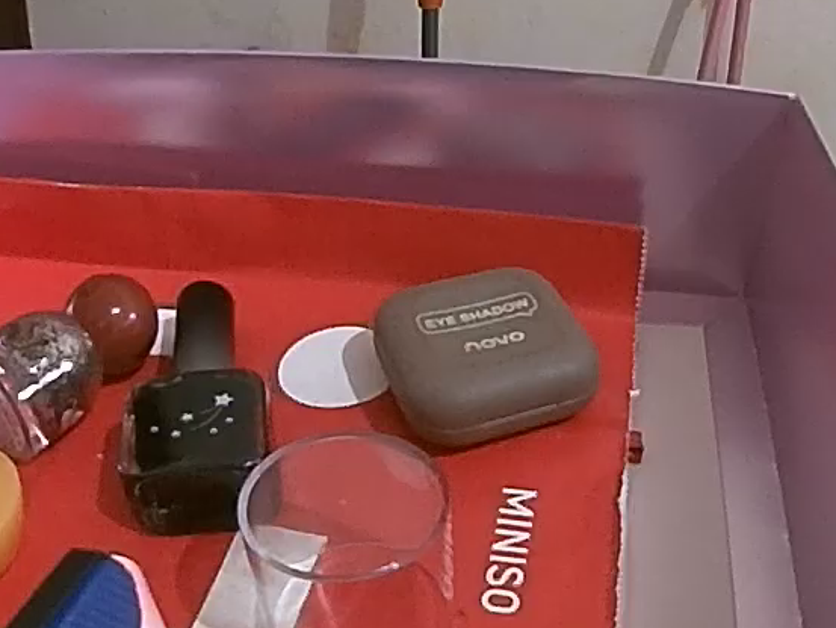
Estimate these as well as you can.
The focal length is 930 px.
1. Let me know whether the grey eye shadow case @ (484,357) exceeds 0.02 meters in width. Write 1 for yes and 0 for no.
1
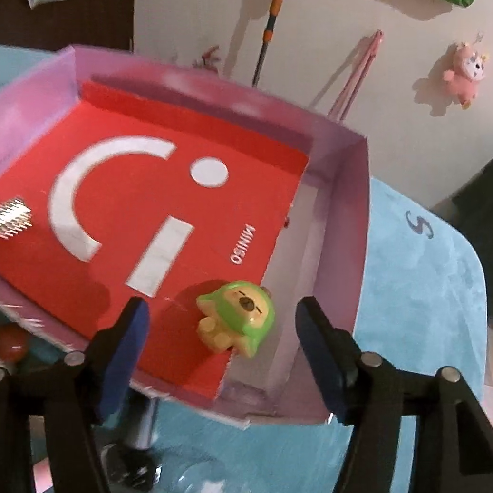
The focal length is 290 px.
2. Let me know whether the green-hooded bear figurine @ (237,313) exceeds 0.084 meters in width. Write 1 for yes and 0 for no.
0
